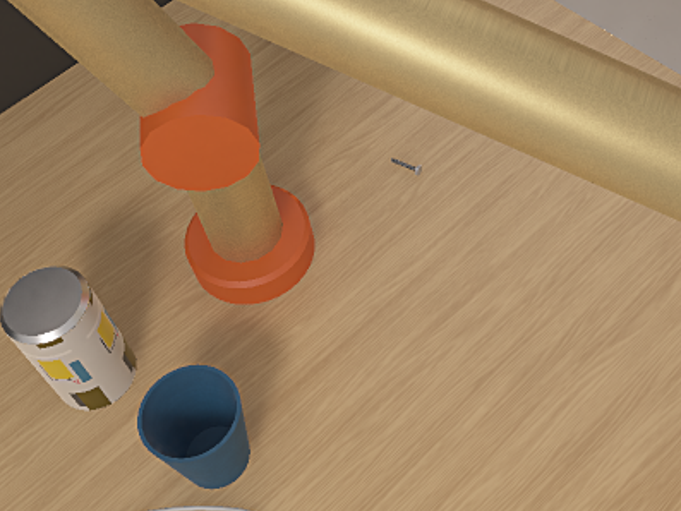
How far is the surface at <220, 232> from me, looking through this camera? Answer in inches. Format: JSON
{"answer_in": 32.2}
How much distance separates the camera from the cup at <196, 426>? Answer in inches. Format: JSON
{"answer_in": 31.5}
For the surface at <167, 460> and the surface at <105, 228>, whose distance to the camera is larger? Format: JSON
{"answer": "surface at <105, 228>"}
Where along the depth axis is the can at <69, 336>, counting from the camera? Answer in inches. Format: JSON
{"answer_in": 29.3}
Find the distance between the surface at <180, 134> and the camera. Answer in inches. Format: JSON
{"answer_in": 27.3}
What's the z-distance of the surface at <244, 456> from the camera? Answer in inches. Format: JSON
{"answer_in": 30.5}
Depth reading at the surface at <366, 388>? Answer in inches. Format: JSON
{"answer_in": 32.0}
